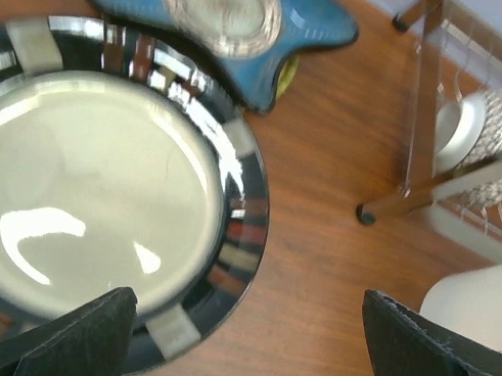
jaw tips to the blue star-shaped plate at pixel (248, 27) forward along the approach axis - 27.0 centimetres
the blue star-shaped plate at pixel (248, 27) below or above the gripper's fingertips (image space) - above
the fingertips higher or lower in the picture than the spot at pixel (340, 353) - higher
